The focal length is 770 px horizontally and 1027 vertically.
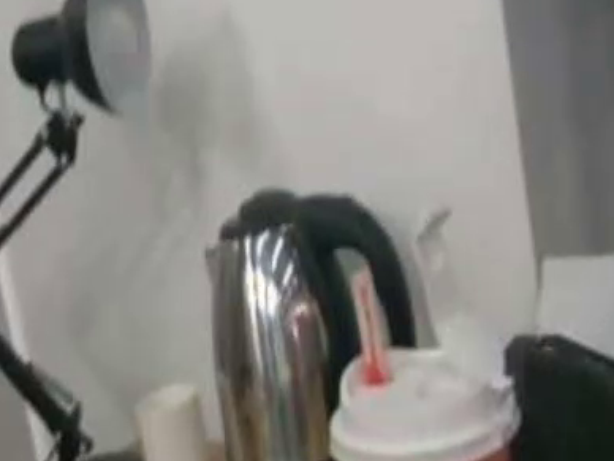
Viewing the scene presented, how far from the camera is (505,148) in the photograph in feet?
2.435

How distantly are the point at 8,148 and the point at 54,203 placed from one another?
4.54 inches

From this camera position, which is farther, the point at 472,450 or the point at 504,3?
the point at 504,3

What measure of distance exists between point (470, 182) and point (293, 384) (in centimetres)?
21.8

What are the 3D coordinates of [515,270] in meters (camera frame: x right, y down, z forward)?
(0.185, 0.029, 0.759)

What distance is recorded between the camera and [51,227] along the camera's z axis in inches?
44.10

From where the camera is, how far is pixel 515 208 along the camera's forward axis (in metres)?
0.747

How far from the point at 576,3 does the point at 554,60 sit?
0.217 feet

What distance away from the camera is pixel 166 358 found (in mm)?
1038

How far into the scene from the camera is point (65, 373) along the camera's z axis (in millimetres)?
1173

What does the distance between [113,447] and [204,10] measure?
0.535 metres

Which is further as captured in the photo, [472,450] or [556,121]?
[556,121]

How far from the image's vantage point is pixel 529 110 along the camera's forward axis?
74.7 cm

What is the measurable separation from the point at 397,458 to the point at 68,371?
0.908m

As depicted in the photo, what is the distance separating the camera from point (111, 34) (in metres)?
0.732

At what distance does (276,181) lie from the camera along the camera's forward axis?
0.886 metres

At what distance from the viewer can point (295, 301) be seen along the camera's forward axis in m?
0.747

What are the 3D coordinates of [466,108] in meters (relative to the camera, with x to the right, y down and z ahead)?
(0.140, -0.082, 0.753)

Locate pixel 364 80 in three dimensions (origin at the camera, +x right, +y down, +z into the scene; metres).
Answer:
(0.053, -0.111, 0.802)

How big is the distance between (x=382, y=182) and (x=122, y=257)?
0.407 meters
